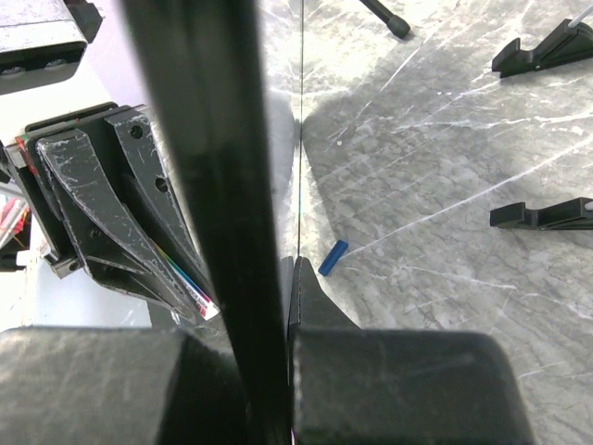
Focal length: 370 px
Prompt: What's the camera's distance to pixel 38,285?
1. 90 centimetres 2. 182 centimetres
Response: 1. 90 centimetres

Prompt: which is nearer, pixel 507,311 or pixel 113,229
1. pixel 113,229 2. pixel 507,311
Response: 1. pixel 113,229

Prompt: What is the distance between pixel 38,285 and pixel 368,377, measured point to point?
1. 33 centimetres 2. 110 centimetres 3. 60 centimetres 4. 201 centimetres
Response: 2. 110 centimetres

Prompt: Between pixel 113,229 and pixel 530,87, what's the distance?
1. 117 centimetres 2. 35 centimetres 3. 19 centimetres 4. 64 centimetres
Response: 2. 35 centimetres

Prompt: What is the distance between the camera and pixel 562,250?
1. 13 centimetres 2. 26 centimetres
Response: 2. 26 centimetres

